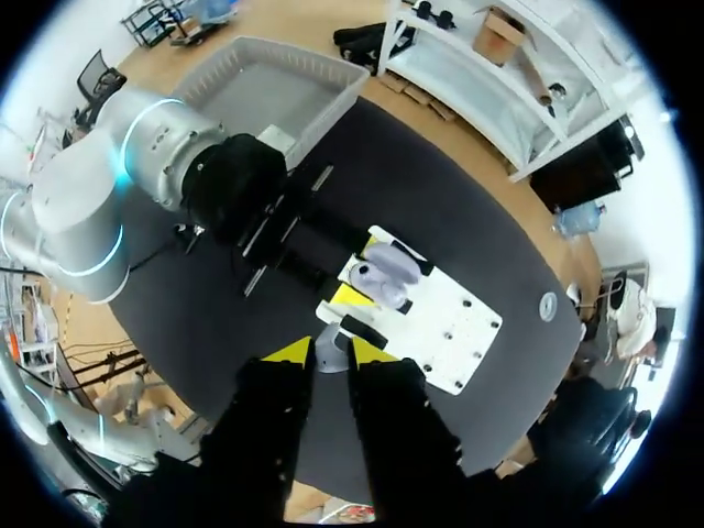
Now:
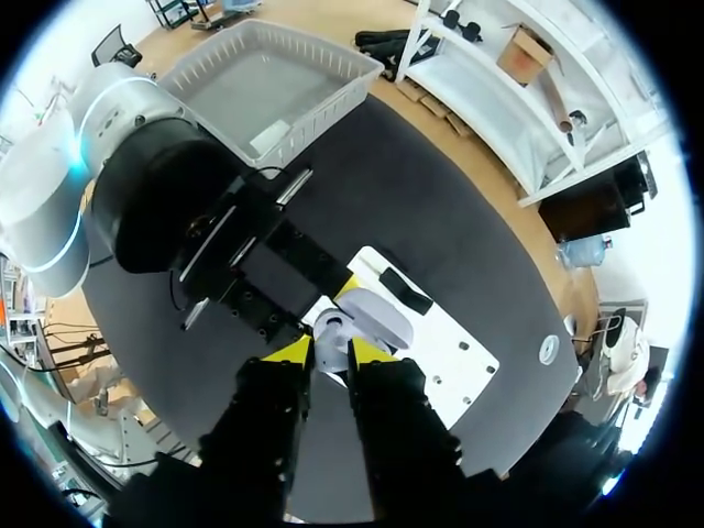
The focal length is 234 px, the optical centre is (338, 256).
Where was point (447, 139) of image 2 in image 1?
[433, 125]
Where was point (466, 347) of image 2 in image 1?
[469, 304]
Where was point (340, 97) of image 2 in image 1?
[337, 104]
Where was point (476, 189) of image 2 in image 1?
[461, 169]
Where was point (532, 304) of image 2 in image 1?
[525, 264]
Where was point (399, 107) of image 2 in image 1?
[384, 100]
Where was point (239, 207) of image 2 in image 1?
[286, 195]
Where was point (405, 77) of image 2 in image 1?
[386, 70]
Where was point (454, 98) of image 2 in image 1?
[435, 85]
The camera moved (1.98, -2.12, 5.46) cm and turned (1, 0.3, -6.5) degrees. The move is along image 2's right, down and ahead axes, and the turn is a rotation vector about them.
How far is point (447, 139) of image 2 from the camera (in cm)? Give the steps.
In image 1: (433, 125)
Lens distortion: too large to triangulate
Depth ≈ 115.9 cm
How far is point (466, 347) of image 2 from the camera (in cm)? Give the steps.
In image 1: (469, 304)
Lens distortion: too large to triangulate
Depth ≈ 27.0 cm
